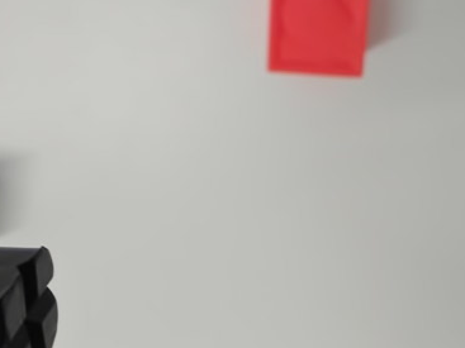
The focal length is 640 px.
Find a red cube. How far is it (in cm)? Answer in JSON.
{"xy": [318, 27], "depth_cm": 35.5}
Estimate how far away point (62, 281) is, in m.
0.46
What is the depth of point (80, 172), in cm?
43.3
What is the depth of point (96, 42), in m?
0.41
